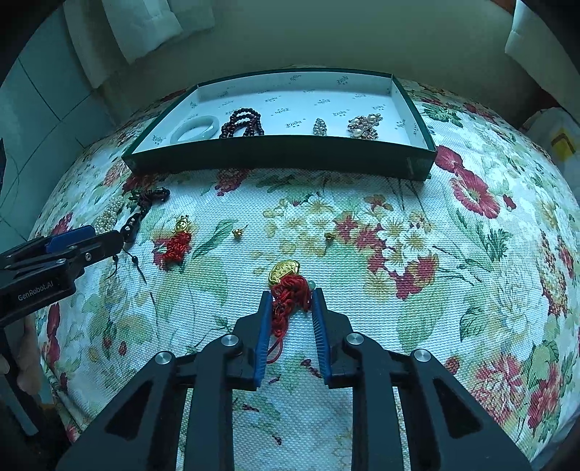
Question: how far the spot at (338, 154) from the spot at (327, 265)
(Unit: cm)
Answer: Just about 9.0 cm.

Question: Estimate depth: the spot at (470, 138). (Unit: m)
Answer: That's 0.203 m.

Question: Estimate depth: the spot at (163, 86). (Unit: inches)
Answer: I'd estimate 19.1 in.

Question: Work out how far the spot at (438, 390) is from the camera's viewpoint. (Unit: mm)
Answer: Maybe 49 mm.

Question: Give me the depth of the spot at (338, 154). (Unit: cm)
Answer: Maybe 16.6 cm.

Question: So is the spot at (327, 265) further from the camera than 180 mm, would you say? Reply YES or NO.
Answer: NO

